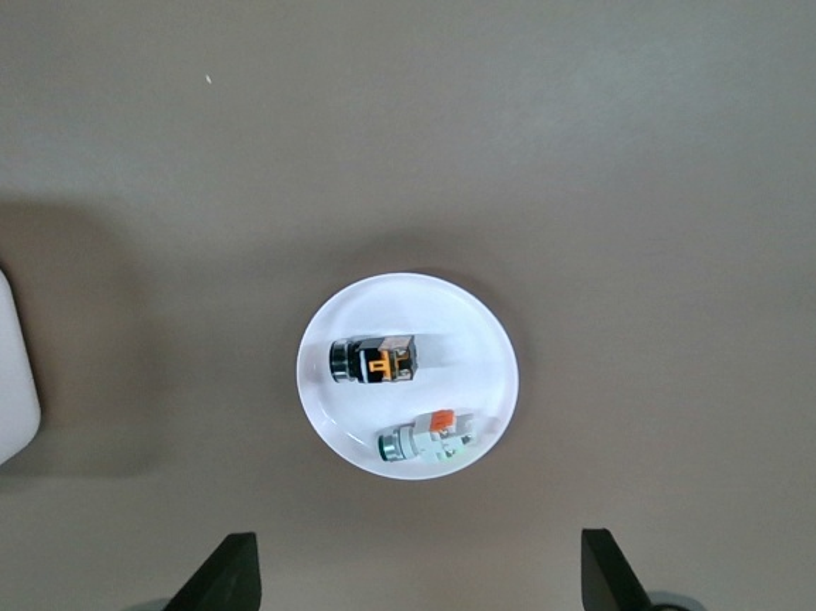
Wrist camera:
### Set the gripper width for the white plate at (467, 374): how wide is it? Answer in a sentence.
Width-wise, the white plate at (467, 374) comes in at 18 centimeters.

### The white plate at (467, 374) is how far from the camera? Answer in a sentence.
In this image, the depth of the white plate at (467, 374) is roughly 46 centimeters.

